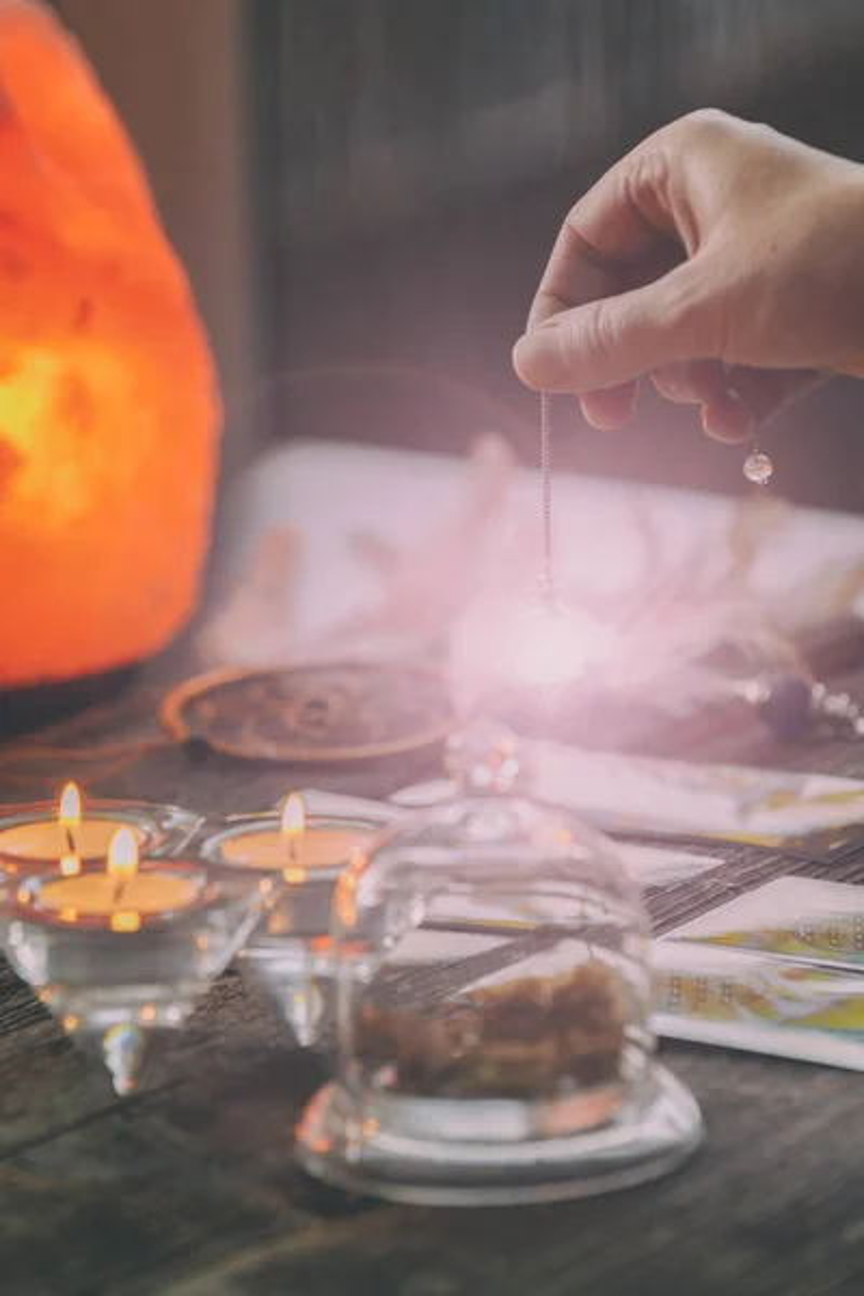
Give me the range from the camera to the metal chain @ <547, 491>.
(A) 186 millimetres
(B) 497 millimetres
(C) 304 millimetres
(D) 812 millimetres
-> D
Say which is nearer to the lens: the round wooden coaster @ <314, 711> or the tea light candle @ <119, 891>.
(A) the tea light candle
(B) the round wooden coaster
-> A
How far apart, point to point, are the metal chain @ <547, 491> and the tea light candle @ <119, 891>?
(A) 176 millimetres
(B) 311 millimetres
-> A
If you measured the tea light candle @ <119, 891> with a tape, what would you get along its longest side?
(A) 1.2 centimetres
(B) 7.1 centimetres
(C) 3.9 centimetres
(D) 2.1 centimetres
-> C
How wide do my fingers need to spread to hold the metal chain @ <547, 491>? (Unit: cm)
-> 0.2 centimetres
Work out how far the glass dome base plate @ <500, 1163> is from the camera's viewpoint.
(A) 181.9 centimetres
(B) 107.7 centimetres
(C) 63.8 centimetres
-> C
